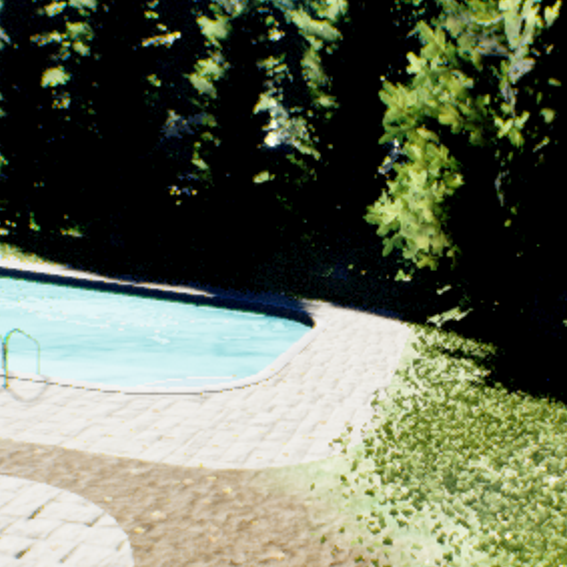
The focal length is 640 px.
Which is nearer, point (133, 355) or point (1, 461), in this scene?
point (1, 461)

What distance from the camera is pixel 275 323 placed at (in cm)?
2137

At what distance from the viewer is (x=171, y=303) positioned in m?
22.3

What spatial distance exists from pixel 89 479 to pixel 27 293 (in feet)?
53.9

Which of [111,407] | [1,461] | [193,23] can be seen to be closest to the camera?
[1,461]

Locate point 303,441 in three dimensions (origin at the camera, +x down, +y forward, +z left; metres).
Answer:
(2.54, 10.03, -0.34)

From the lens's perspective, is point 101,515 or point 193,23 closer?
point 101,515

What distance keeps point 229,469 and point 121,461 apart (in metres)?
1.44

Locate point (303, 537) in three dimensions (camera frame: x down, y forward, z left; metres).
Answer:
(2.96, 7.17, -0.23)

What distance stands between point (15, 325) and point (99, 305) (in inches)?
125

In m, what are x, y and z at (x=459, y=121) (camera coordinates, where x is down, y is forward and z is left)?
(-3.94, 15.98, -4.42)

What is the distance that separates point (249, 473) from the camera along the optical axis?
8801mm

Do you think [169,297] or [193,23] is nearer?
[169,297]

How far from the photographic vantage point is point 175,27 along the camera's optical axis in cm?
4945

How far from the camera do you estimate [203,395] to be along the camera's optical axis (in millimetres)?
11960

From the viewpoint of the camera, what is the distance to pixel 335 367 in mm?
14513

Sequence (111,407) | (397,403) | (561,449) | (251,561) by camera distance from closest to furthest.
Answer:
(251,561)
(561,449)
(111,407)
(397,403)

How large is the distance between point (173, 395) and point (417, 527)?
5747mm

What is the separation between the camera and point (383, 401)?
12198mm

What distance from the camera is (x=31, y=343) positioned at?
78.3 feet

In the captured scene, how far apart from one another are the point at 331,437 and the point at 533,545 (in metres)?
4.01

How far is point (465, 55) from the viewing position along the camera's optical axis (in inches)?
882

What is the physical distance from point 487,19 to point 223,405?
12184 millimetres
